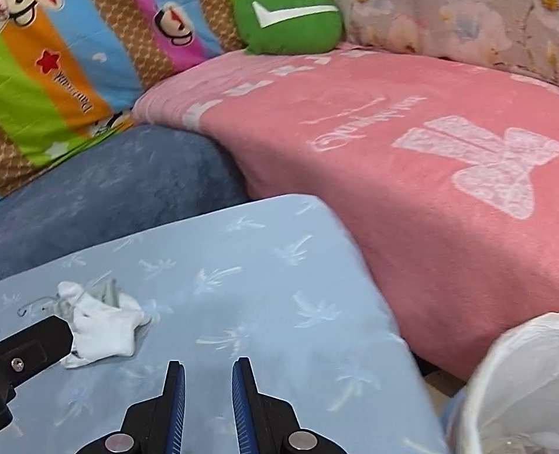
The white cloth near (105, 329) and the spot at (489, 147) sit about 21.4 in from each other.
Going straight from the spot at (195, 209) to the blue pillow near (263, 268) covers 16.4 in.
The distance from the camera to the blue pillow near (263, 268) is 15.5 in.
The distance of the white-lined basket near (497, 391) from the spot at (418, 9) is about 38.7 in.
Between the spot at (278, 296) and the spot at (123, 129), the distance is 34.5 in.
The white cloth near (105, 329) has a depth from the camera of 12.5 in.
The white-lined basket near (497, 391) has a depth from the camera of 10.8 in.
